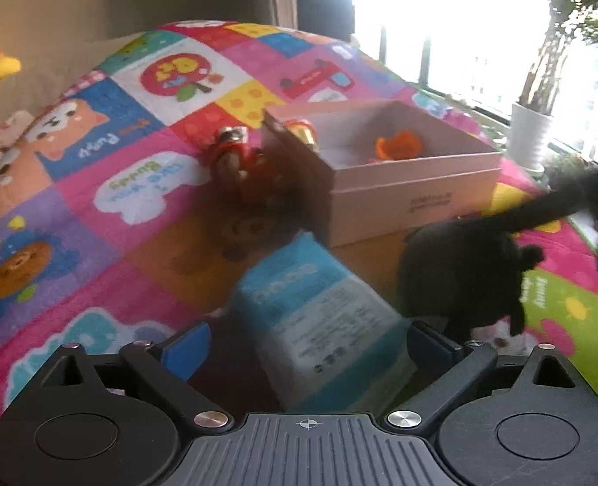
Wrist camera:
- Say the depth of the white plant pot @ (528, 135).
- Looks like 57.3 inches.
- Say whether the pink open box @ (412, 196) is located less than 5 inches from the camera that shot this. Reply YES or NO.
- NO
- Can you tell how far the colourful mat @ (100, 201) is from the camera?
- Looks like 13.1 inches.
